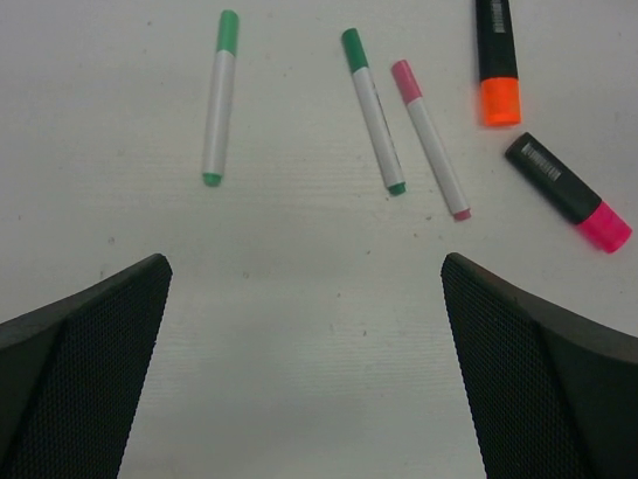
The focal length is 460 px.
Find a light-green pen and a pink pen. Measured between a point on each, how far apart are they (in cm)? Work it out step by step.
Light-green pen: at (219, 94), depth ≈ 31.4 cm
Pink pen: at (430, 138), depth ≈ 32.3 cm
Offset across the image ≈ 15.1 cm
Depth offset = 32.3 - 31.4 = 0.9 cm
Distance = √(offset across the image² + depth offset²) = √(15.1² + 0.9²) = 15.1 cm
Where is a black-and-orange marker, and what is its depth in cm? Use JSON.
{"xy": [498, 55], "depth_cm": 32.7}
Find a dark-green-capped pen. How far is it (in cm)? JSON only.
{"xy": [372, 109], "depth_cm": 32.0}
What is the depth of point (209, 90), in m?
0.318
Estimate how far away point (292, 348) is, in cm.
31.0
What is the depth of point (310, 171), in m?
0.321
